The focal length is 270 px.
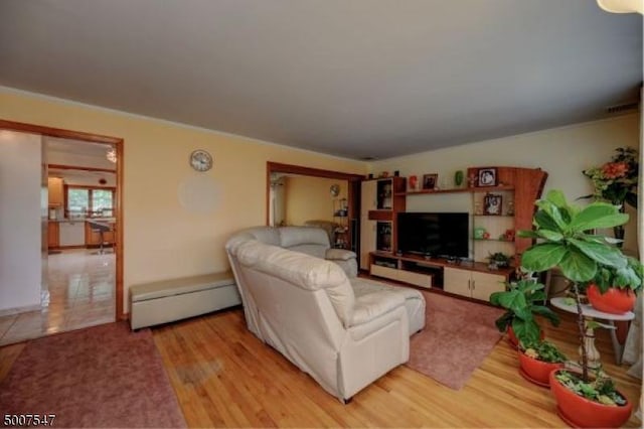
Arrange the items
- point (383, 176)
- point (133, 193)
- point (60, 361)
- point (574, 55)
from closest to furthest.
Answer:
point (574, 55) → point (60, 361) → point (133, 193) → point (383, 176)

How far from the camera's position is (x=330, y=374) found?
177 centimetres

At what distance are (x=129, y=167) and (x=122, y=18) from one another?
1.95 metres

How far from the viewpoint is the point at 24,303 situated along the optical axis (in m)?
3.34

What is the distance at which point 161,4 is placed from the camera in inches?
56.7

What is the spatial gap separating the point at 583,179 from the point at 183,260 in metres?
5.10

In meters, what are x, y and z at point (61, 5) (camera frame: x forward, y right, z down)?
(1.46, -1.40, -1.12)

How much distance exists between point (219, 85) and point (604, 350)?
4161 mm

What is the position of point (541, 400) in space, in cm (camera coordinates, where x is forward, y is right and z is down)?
(181, 147, 124)

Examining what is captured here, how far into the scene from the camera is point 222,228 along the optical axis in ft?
12.5

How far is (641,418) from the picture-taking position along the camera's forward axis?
1.59 meters

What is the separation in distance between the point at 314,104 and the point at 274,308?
199 cm

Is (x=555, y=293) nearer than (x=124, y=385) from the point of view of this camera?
No

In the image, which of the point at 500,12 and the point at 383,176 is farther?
the point at 383,176

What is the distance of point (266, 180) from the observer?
4.23m

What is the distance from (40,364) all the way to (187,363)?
1152mm

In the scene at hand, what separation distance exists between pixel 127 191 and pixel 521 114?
4.50m

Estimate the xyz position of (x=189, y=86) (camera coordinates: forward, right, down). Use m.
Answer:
(2.38, -1.16, -1.12)

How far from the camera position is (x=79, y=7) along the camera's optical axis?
4.83 feet

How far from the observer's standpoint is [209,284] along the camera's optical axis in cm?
319

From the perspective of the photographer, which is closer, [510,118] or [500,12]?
[500,12]

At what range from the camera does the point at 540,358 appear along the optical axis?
6.60ft

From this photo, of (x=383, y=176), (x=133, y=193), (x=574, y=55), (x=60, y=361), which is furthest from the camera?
(x=383, y=176)
